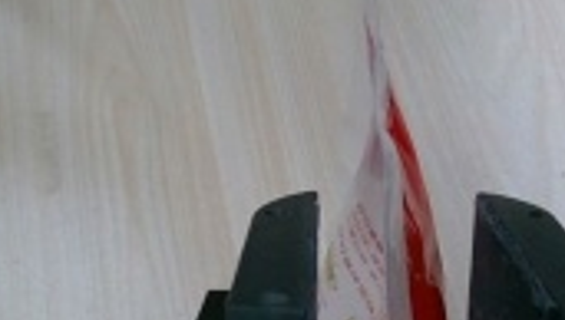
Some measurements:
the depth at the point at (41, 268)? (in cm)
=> 30 centimeters
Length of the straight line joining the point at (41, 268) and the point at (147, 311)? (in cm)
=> 5 centimeters
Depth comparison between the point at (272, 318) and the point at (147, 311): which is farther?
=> the point at (147, 311)
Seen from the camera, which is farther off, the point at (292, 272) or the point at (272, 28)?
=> the point at (272, 28)
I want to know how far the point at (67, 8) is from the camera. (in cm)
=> 34 centimeters
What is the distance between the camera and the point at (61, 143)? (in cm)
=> 31 centimeters
